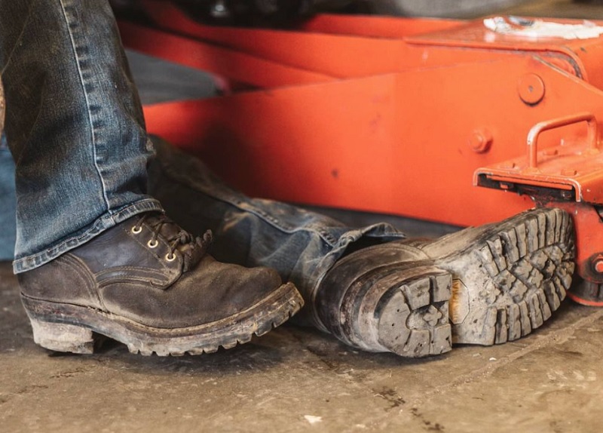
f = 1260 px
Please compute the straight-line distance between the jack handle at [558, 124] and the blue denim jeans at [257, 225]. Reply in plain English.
The jack handle at [558, 124] and the blue denim jeans at [257, 225] sit about 0.39 m from each other.
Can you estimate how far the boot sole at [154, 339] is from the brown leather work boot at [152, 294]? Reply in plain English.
distance from the brown leather work boot at [152, 294] to the boot sole at [154, 339] is roughly 0.05 m
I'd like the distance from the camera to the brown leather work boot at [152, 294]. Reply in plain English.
The distance from the camera to the brown leather work boot at [152, 294] is 1.34 m.
